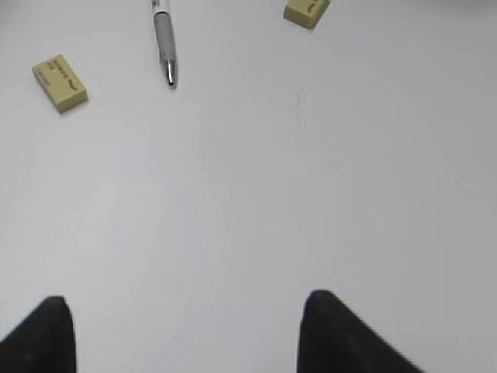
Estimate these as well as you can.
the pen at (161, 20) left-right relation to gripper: left
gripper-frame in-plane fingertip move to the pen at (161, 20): 1.4 cm to the left, then 3.2 cm up
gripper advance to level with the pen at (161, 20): 30.6 cm
